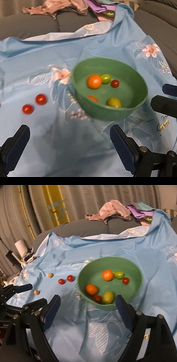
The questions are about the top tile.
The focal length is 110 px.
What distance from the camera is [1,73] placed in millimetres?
337

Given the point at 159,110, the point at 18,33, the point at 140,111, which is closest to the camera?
the point at 159,110

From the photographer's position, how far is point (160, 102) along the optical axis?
108 millimetres

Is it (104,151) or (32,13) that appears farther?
(32,13)

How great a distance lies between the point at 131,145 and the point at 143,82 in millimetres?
257

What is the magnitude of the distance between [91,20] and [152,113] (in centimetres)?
62.4

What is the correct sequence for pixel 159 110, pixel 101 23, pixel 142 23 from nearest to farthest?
pixel 159 110, pixel 101 23, pixel 142 23

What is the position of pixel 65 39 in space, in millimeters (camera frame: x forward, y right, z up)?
(573, -119, 268)

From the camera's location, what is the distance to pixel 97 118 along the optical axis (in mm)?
264

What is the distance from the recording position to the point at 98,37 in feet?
1.955

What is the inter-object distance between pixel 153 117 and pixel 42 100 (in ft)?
0.999

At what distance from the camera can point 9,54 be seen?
438 mm

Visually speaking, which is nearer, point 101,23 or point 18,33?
point 18,33

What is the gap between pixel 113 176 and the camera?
15.7 centimetres

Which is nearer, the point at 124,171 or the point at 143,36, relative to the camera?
the point at 124,171

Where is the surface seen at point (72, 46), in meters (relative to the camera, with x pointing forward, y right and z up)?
(0.554, -0.079, 0.216)

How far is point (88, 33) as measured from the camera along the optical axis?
23.46 inches

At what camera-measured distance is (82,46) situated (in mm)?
562

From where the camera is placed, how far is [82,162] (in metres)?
0.179

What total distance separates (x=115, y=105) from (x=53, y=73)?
0.209 metres

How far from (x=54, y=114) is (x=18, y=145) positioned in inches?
8.06

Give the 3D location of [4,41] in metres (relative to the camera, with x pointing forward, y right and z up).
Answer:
(0.386, -0.373, 0.228)

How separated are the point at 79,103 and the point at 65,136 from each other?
0.274 feet
